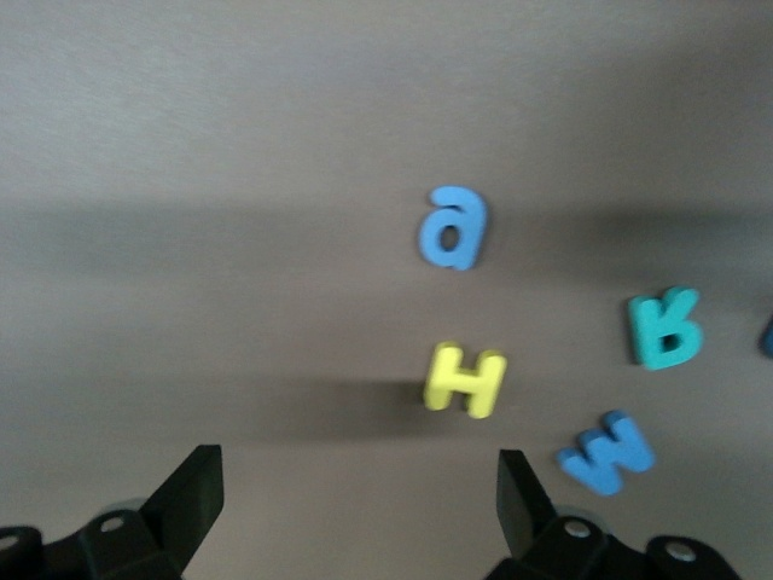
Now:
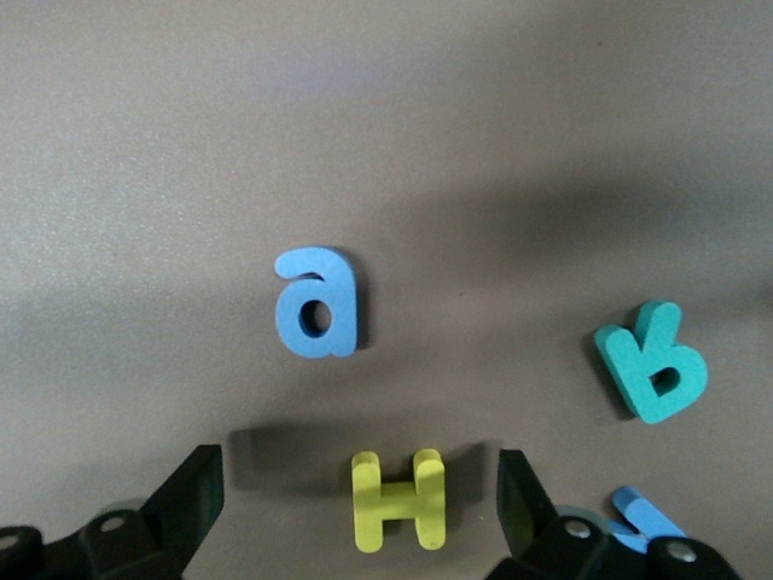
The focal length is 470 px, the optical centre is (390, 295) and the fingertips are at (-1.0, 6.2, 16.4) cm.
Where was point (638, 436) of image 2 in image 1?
[638, 377]
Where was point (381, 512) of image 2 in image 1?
[450, 385]
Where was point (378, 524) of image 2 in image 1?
[445, 392]
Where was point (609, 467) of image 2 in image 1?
[612, 394]
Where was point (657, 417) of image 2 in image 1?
[656, 367]
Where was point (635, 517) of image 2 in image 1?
[621, 430]
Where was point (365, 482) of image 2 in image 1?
[445, 361]
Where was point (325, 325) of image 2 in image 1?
[453, 245]
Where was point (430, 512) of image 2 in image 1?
[487, 393]
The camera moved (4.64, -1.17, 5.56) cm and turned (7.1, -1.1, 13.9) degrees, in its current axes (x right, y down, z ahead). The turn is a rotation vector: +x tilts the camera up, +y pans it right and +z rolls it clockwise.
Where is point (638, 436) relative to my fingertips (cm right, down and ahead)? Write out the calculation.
Match in image 1: (638, 377)
Lens distortion: small
Without the rotation = (638, 377) rotated by (-7.1, 1.1, -13.9) degrees = (675, 373)
Shift in y = 373 - 436 = -63 px
Pixels from centre = 373 - 295 = 78 px
Depth = (focal length * move down - pixels from centre * move ahead) / shift = (470 * (-1.17) - 78 * 5.56) / (-63) = (-549.9 - 433.68) / (-63) = -983.58 / (-63) = 15.6 cm
Right of the camera = (x - centre x) * depth / focal length = (638 - 390) * 15.6 / 470 = 8.2 cm
Down from the camera = (y - centre y) * depth / focal length = (436 - 295) * 15.6 / 470 = 4.7 cm
Offset = (right, down, depth) - fingertips = (8.2, 4.7, 15.6) - (-1.0, 6.2, 16.4) = (9.2, -1.5, -0.8) cm
If I closed now, would that point be between the fingertips? no
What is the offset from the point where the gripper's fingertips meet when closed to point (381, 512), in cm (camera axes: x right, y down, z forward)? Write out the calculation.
Match in image 1: (450, 385)
Lens distortion: small
Without the rotation = (450, 385) rotated by (-7.1, 1.1, -13.9) degrees = (489, 428)
Shift in x = 489 - 381 = 108 px
Pixels from centre = 489 - 390 = 99 px
Depth = (focal length * move right - pixels from centre * move ahead) / shift = (470 * 4.64 - 99 * 5.56) / 108 = (2180.8 - 550.44) / 108 = 1630.36 / 108 = 15.1 cm
Right of the camera = (x - centre x) * depth / focal length = (381 - 390) * 15.1 / 470 = -0.3 cm
Down from the camera = (y - centre y) * depth / focal length = (512 - 295) * 15.1 / 470 = 7.0 cm
Offset = (right, down, depth) - fingertips = (-0.3, 7.0, 15.1) - (-1.0, 6.2, 16.4) = (0.7, 0.8, -1.3) cm
If I closed now, would that point be between the fingertips? yes
